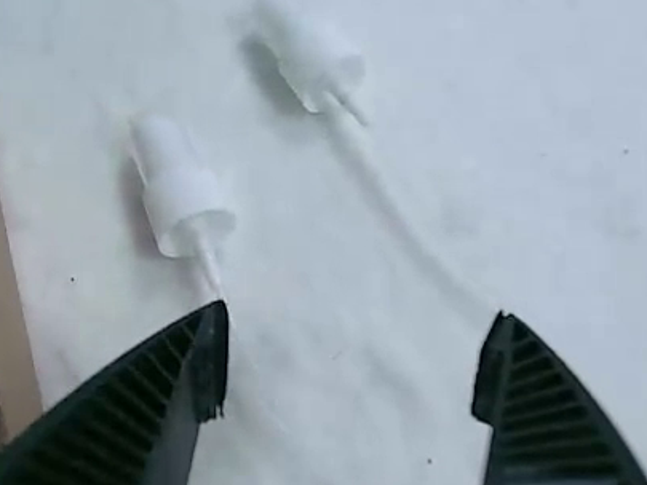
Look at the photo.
Question: What depth does the camera see the spot at pixel x=619, y=460 at?
1. 51.2 centimeters
2. 9.2 centimeters
3. 16.4 centimeters
4. 29.0 centimeters
Answer: 2

Question: Which has more distance from the camera: the spot at pixel x=229, y=449 or the spot at pixel x=365, y=40?
1. the spot at pixel x=365, y=40
2. the spot at pixel x=229, y=449
Answer: 1

Question: Find the distance between the spot at pixel x=425, y=29 and the camera.
1. 26.8 centimeters
2. 13.4 centimeters
Answer: 1

Question: Distance from camera to the spot at pixel x=553, y=160: does it exceed 60 centimeters?
1. Yes
2. No
Answer: 2

Question: How far from the camera would you say the spot at pixel x=406, y=445 is?
1. 37.0 centimeters
2. 11.2 centimeters
3. 6.1 centimeters
4. 20.3 centimeters
Answer: 4

